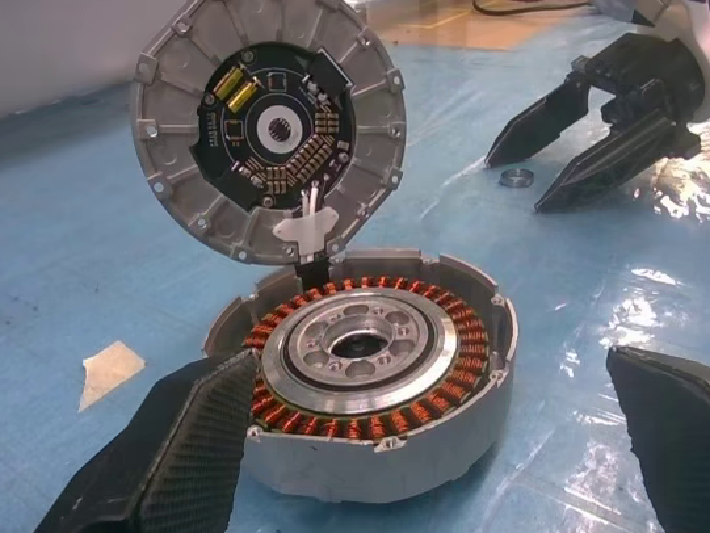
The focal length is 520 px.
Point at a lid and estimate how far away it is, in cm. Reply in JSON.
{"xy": [269, 112], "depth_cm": 17.4}
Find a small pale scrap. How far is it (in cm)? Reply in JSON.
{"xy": [109, 368], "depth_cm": 20.2}
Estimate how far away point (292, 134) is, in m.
0.178
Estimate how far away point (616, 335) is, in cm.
20.2
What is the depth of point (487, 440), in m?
0.143
